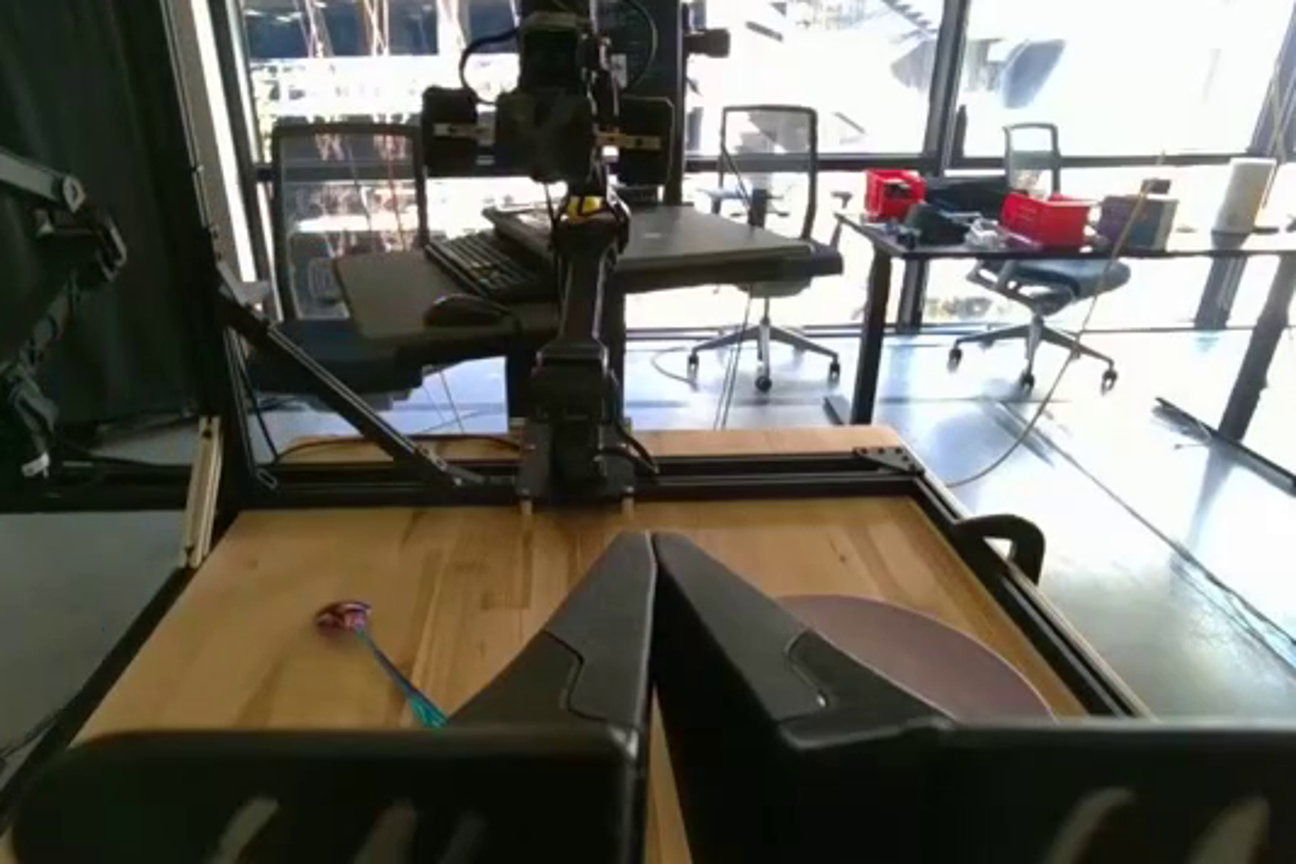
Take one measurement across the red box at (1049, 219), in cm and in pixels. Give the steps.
True size: about 25.9 cm
Edge pixels: (1002, 210), (1085, 227)
Size in the image = sqrt((1085 - 1002)^2 + (227 - 210)^2) = 85 px
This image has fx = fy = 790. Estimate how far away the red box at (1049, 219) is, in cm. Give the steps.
Depth = focal length * true size / size in the image = 790 * 25.9 / 85 = 240.7 cm
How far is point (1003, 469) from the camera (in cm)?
289.9
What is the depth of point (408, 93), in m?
3.51
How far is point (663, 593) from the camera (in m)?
0.09
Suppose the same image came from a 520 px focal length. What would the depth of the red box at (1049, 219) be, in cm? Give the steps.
Depth = focal length * true size / size in the image = 520 * 25.9 / 85 = 158.4 cm
